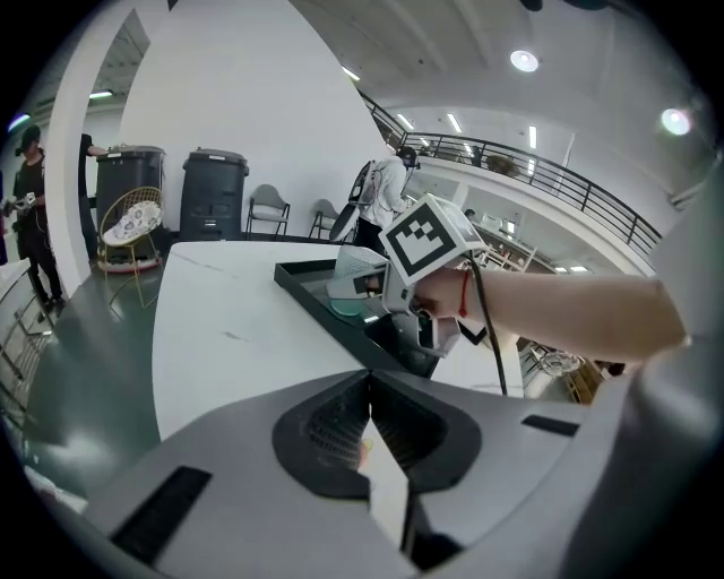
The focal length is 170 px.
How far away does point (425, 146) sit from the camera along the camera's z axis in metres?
4.22

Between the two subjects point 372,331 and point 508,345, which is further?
point 508,345

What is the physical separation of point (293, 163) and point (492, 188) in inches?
157.86

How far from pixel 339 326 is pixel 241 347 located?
4.87 inches

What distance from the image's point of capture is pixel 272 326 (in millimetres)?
212

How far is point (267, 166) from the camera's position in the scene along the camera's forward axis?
5.792 feet

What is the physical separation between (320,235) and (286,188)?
951mm

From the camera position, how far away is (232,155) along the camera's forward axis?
1.03 metres

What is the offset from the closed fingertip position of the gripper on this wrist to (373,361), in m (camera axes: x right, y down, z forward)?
(0.004, 0.036, 0.090)

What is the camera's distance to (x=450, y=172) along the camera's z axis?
3.55 m

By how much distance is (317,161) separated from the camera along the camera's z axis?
2140mm

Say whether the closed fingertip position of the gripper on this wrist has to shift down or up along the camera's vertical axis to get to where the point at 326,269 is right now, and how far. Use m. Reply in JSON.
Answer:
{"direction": "up", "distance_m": 0.098}

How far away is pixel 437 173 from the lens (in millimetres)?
3788

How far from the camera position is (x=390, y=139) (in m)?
4.37

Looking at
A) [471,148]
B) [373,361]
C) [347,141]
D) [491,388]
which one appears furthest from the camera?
[471,148]

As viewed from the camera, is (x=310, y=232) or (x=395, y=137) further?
(x=395, y=137)

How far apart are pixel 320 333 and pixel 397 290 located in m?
0.13

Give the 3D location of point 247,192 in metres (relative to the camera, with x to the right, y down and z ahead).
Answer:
(-1.499, -1.234, 1.777)

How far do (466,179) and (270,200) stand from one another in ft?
13.77

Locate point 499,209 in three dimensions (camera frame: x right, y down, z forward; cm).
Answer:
(336.9, -196.6, 337.5)

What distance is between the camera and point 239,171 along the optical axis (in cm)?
115.0

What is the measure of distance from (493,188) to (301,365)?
468.5 cm

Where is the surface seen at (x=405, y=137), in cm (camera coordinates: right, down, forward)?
(138.6, -505.2, 451.4)

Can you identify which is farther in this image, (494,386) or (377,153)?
(377,153)

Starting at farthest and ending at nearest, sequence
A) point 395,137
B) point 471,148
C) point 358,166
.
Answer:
1. point 395,137
2. point 471,148
3. point 358,166

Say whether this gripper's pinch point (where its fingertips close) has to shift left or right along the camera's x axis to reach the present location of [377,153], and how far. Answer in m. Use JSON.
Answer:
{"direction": "right", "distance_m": 0.241}

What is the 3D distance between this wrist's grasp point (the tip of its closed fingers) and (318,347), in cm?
12.5
